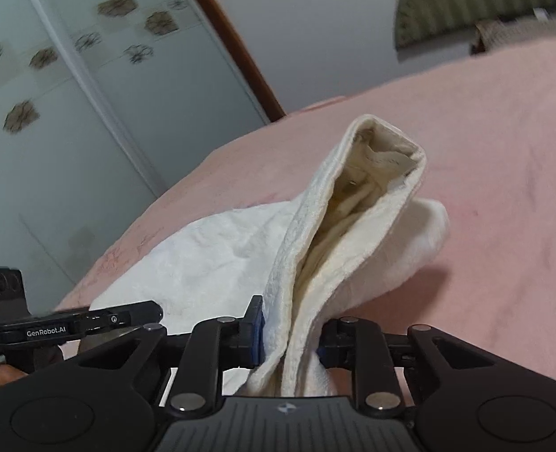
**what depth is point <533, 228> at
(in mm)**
Looks like 176 mm.

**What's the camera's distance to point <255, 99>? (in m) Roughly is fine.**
Somewhere near 1.71 m.

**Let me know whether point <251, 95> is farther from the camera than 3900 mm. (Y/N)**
N.

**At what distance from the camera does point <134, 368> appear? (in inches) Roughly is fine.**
It's 3 in away.

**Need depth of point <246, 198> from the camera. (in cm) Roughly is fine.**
It's roughly 52 cm from the lens.

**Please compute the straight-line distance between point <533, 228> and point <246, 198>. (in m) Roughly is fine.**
Around 0.41 m, point to point.

